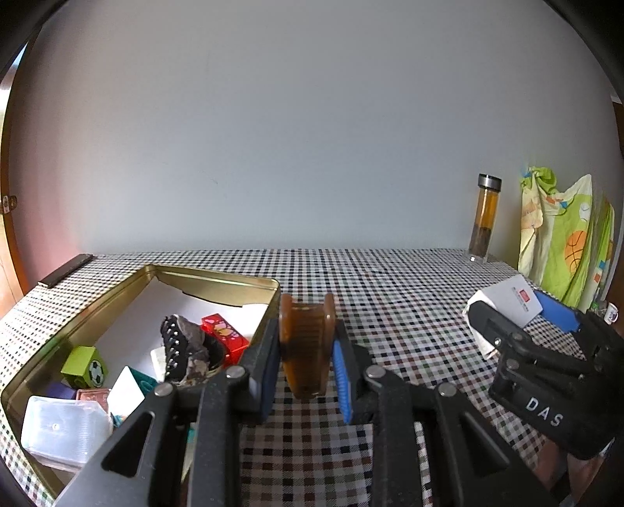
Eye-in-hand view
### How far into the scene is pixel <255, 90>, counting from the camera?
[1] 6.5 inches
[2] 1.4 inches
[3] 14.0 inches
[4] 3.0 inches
[3]

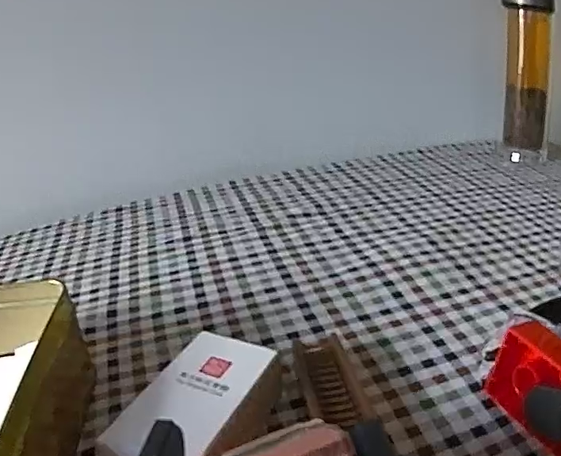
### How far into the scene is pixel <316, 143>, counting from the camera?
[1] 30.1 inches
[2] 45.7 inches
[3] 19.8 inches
[3]

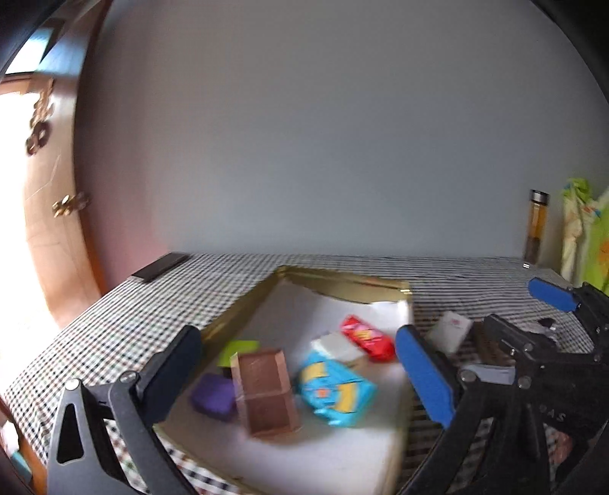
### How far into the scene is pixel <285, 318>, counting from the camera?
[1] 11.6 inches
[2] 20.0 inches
[1]

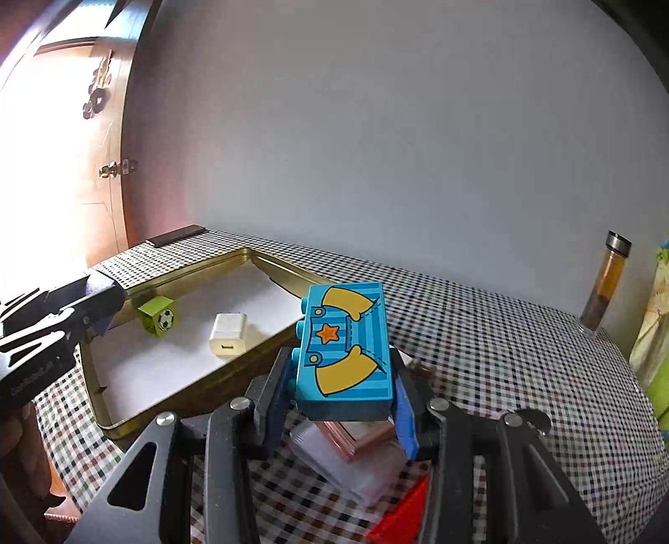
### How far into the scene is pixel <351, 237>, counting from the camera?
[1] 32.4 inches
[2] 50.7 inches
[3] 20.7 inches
[3]

